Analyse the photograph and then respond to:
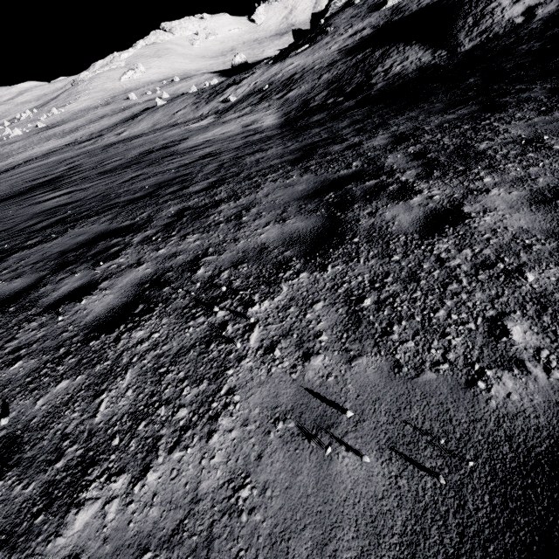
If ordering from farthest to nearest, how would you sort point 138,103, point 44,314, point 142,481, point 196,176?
point 138,103
point 196,176
point 44,314
point 142,481

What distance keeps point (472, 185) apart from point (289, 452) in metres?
3.45

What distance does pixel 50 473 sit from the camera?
156 cm

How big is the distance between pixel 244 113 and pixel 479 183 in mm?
23564

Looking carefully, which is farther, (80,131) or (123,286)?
(80,131)

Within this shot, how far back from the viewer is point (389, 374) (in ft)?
5.18

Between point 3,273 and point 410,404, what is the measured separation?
6055 mm

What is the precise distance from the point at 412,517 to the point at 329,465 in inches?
14.1

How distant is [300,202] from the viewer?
4.09 m

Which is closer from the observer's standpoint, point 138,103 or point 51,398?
point 51,398

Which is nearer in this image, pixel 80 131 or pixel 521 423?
pixel 521 423

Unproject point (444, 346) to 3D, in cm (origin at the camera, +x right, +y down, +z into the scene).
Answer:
(97, 39, 164)

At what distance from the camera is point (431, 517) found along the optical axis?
107 centimetres

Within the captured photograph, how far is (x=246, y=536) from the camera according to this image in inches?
45.1

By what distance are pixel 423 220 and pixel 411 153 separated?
8.30 feet

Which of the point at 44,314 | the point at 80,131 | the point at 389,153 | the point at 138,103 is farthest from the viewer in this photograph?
the point at 138,103

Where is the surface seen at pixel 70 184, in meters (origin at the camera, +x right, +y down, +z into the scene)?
(-9.74, -4.41, 13.01)

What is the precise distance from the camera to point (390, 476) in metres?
1.20

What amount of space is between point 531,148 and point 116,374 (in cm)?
537

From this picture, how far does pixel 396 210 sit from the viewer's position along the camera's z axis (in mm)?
3180

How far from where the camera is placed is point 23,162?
121 feet

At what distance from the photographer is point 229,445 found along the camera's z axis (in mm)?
1466

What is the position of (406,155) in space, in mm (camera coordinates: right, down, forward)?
(2122, -2064, 4668)
